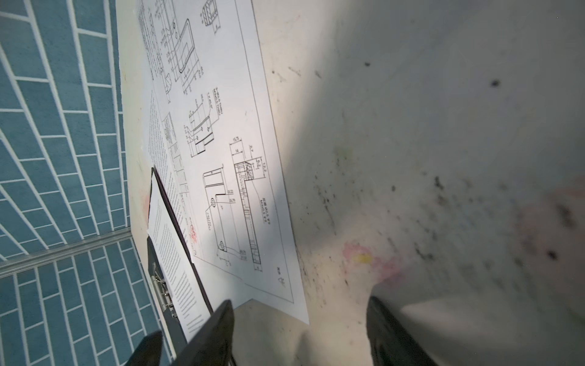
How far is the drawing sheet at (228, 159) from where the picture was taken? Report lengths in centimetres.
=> 16 cm
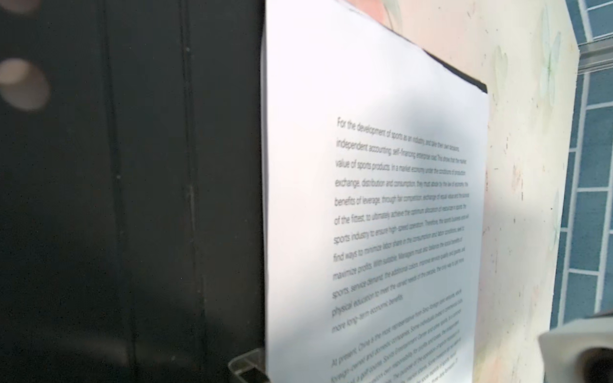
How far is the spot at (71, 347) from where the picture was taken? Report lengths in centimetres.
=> 6 cm
